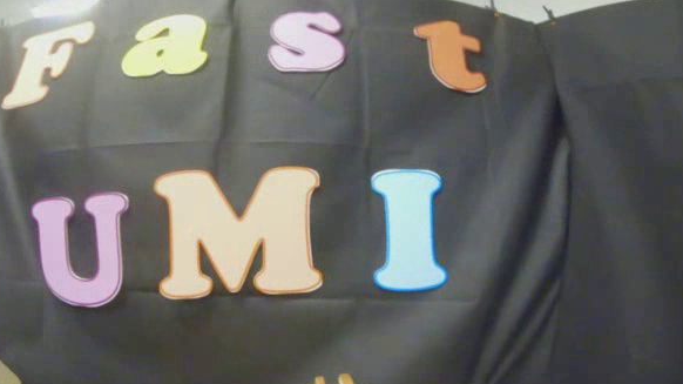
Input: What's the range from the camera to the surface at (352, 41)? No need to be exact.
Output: 95 cm.
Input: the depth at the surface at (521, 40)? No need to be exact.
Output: 104 cm.
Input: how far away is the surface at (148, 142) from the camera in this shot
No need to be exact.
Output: 79 cm.
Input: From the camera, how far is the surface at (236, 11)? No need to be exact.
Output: 92 cm.
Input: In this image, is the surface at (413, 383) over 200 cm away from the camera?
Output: No.
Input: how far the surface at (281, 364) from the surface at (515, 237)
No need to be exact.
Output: 66 cm.
